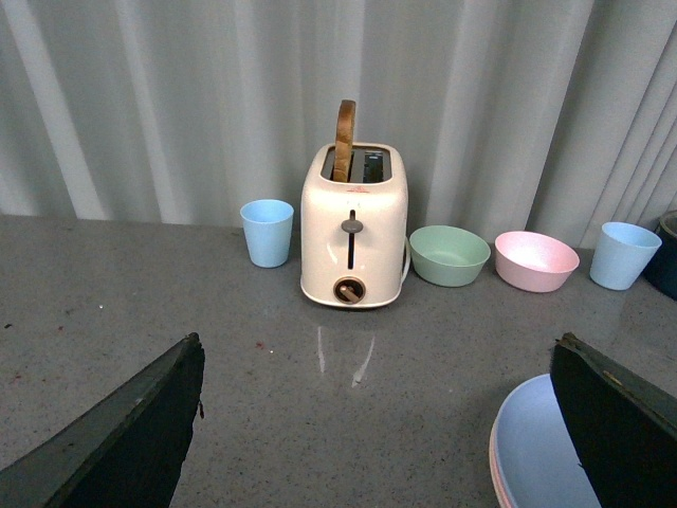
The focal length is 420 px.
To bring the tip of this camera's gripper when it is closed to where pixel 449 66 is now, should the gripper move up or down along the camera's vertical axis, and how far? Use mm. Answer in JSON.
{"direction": "up", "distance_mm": 291}

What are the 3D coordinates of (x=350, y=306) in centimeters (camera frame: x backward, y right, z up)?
(-53.9, 1.6, -5.8)

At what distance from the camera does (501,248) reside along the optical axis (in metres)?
0.666

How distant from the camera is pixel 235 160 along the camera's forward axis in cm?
68.5

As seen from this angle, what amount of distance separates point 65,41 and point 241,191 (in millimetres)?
325

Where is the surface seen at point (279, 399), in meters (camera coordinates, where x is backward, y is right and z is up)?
(-0.432, -0.060, -0.142)

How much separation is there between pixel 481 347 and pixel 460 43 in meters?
0.400

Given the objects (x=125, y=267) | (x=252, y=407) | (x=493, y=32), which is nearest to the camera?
(x=252, y=407)

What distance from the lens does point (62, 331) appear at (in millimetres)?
511

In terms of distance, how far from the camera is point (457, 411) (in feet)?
1.402

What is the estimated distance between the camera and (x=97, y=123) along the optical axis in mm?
682

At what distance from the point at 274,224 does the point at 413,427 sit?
325 mm

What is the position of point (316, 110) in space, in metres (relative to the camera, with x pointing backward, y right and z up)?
(-0.662, -0.034, 0.235)

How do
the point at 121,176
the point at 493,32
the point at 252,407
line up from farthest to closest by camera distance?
1. the point at 121,176
2. the point at 493,32
3. the point at 252,407

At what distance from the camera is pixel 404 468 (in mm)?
371

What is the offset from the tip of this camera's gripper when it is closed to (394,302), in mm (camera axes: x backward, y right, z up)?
(-477, 67, -36)

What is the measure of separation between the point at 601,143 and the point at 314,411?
0.553 m

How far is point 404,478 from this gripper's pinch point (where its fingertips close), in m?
0.315

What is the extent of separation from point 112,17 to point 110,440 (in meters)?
0.688

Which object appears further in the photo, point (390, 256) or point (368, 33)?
point (368, 33)

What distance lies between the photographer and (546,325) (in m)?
0.548

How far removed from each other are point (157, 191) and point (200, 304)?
0.265 m

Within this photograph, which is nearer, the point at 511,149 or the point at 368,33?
the point at 368,33

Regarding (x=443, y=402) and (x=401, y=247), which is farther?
(x=401, y=247)

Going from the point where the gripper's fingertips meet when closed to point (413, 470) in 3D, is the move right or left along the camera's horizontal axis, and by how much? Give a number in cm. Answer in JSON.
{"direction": "right", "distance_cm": 5.7}

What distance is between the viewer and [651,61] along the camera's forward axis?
54.1 centimetres

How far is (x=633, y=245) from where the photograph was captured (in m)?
0.576
